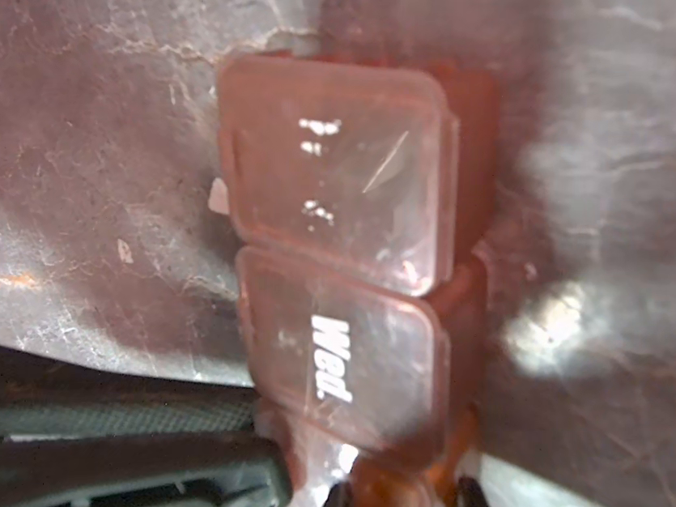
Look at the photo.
how far away is pixel (487, 292) from the camera in this shot
~0.094 m
How much distance separates the camera from pixel (542, 426)?
~0.097 m
What's the distance to pixel (308, 263) from the camera position?
~0.085 m
Estimate the camera's range to pixel (434, 413).
~0.082 m
